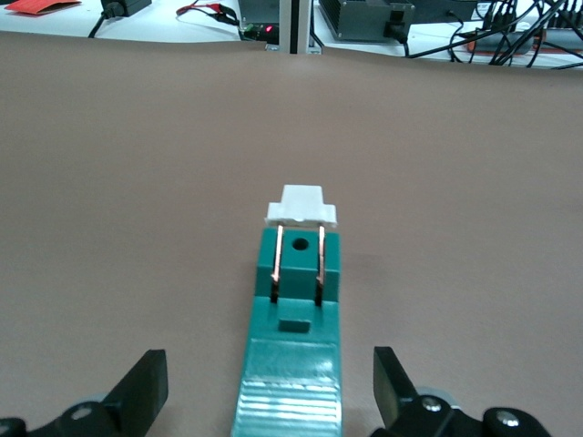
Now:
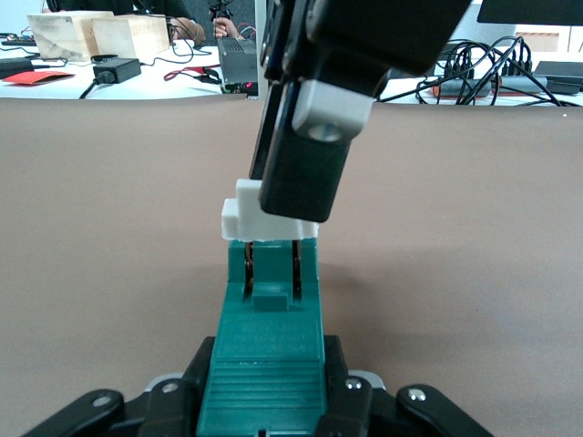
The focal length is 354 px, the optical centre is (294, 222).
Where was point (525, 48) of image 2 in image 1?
out of view
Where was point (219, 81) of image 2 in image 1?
[237, 22]
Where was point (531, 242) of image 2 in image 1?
[546, 246]
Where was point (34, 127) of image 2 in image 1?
[46, 75]
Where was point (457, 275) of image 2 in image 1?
[469, 279]
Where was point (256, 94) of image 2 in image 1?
[276, 42]
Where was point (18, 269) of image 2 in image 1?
[54, 249]
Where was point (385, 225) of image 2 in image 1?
[404, 217]
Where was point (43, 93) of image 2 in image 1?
[49, 27]
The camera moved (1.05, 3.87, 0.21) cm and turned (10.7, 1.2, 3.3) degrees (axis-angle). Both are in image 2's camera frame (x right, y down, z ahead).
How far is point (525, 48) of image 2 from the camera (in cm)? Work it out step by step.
Match in image 1: out of view, so can't triangulate
Depth ≈ 66.1 cm
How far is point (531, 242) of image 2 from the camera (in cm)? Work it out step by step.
Match in image 1: (546, 246)
Lens distortion: small
With the camera's turn undone = (546, 246) rotated by (-10.7, -1.2, -3.3) degrees = (544, 298)
Shift in y = 298 - 242 = 56 px
Pixels from centre = 298 - 222 = 76 px
Depth = (focal length * move down - pixels from centre * move ahead) / shift = (354 * 3.87 - 76 * 0.21) / 56 = (1369.98 - 15.96) / 56 = 1354.02 / 56 = 24.2 cm
